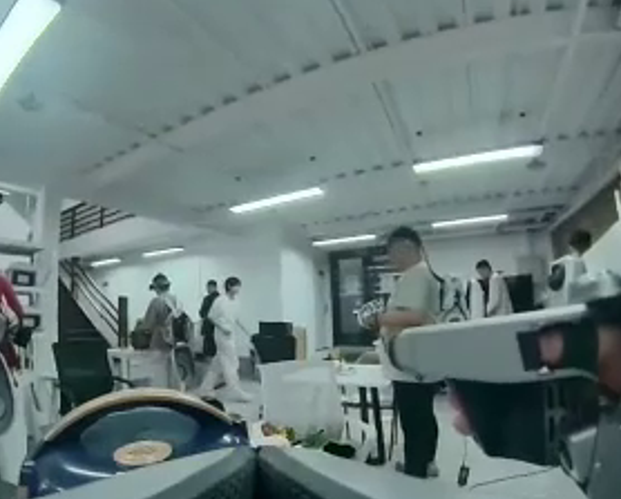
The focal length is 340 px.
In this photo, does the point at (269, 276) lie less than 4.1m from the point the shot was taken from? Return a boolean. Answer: false
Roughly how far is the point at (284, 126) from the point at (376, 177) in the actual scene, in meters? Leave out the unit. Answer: 1.70
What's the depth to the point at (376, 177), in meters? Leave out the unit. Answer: 4.39
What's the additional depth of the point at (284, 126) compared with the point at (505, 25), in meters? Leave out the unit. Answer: 1.22
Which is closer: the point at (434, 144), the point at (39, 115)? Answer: point at (39, 115)
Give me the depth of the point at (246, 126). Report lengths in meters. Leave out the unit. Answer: 2.74
